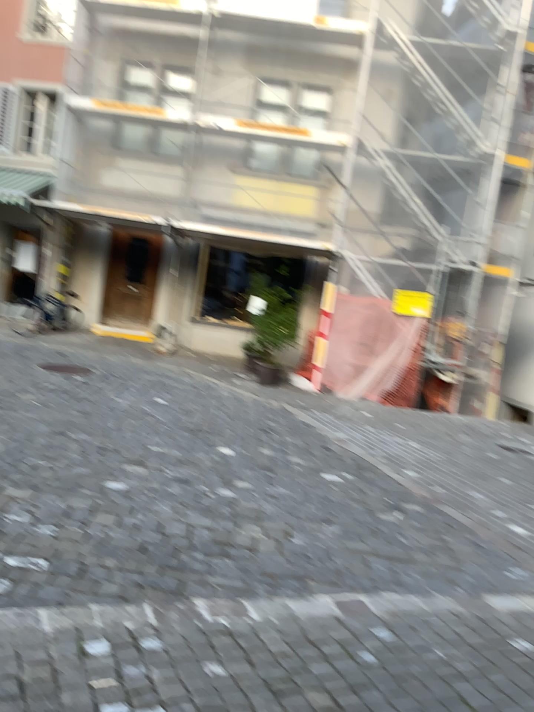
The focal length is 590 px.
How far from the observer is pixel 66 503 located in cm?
366

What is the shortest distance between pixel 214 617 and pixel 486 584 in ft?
5.96

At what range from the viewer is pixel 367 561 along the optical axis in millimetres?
3615

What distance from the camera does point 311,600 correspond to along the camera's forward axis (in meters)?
2.99

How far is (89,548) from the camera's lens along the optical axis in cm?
313

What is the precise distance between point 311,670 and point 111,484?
216cm

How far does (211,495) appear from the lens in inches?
169

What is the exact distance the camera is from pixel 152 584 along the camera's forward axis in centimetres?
288

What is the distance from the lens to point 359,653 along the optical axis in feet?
8.50

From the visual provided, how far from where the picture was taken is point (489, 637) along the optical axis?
2.91 meters

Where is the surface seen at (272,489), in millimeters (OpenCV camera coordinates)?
(52, 1118, 4668)

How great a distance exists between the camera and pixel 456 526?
4.55m

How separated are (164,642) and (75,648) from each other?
1.15 feet

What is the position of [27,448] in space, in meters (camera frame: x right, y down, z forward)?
(-1.84, 0.77, 4.56)

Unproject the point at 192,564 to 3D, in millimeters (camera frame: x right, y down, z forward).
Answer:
(-397, 1160, 3162)
